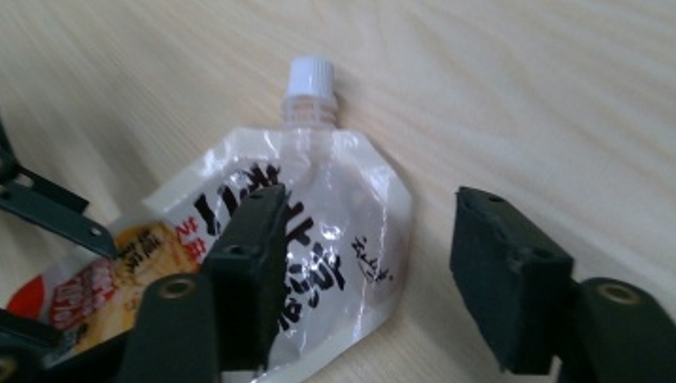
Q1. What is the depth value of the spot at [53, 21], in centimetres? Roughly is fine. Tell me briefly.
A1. The spot at [53, 21] appears at a camera distance of 24 cm.

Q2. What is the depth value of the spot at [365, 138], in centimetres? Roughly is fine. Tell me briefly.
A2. The spot at [365, 138] appears at a camera distance of 15 cm.

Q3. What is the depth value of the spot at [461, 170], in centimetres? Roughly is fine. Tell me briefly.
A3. The spot at [461, 170] appears at a camera distance of 15 cm.

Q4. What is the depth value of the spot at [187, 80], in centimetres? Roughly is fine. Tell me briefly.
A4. The spot at [187, 80] appears at a camera distance of 19 cm.

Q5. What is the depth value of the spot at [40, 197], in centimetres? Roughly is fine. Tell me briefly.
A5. The spot at [40, 197] appears at a camera distance of 14 cm.

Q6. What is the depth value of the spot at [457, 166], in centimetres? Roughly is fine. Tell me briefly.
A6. The spot at [457, 166] appears at a camera distance of 15 cm.

